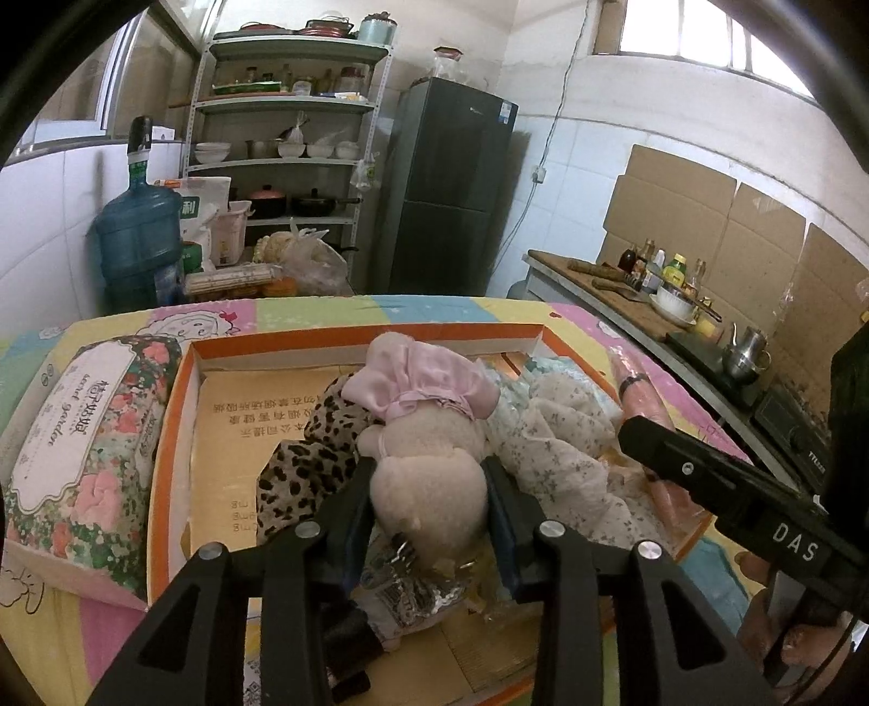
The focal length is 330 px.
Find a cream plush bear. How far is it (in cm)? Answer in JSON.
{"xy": [429, 395], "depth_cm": 11.3}
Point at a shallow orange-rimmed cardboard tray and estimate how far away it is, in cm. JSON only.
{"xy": [463, 660], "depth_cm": 10.0}
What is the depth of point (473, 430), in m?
0.11
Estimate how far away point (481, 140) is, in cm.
146.2
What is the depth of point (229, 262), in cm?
107.7
